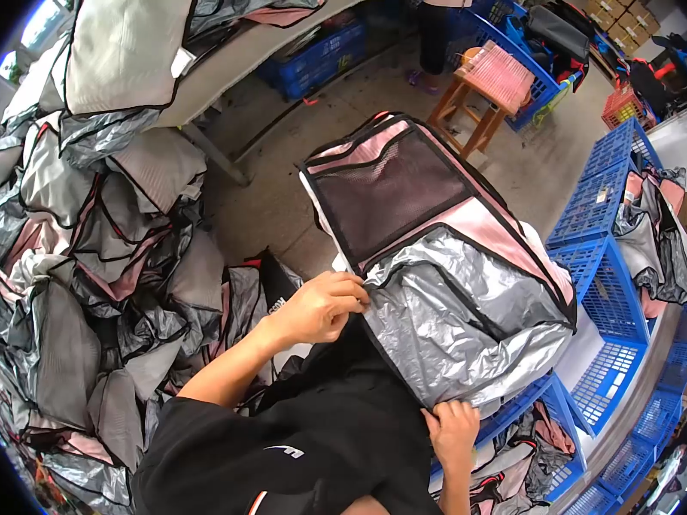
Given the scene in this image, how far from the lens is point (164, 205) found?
0.619 metres

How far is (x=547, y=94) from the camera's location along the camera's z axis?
79.7 cm

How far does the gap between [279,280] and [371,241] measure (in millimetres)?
752

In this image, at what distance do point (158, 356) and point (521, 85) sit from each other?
1.518m

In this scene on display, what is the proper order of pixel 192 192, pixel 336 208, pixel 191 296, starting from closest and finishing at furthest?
pixel 336 208 → pixel 192 192 → pixel 191 296

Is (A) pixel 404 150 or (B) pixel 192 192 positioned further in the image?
(B) pixel 192 192

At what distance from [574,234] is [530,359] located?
3.167ft

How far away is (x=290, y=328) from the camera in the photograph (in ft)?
1.164

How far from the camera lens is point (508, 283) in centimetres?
36.7

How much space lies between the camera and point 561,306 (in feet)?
1.240

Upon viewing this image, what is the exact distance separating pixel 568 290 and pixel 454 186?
328 millimetres

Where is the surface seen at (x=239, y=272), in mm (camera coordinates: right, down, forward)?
(-437, 63, 1047)

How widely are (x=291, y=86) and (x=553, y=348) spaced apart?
1494mm

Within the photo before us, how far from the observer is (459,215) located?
398 mm

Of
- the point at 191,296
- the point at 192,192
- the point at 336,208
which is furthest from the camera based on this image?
the point at 191,296

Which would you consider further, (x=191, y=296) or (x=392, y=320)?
(x=191, y=296)

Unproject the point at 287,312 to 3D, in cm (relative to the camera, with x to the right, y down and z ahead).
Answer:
(-8.1, 7.9, 36.9)

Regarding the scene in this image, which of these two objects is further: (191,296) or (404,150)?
(191,296)

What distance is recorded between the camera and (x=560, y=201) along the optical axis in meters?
1.110

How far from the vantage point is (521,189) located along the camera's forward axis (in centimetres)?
112.5

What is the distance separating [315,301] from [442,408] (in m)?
0.294

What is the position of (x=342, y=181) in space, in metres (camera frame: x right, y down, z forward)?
(-0.002, -0.115, 0.388)

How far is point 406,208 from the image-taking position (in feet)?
1.358
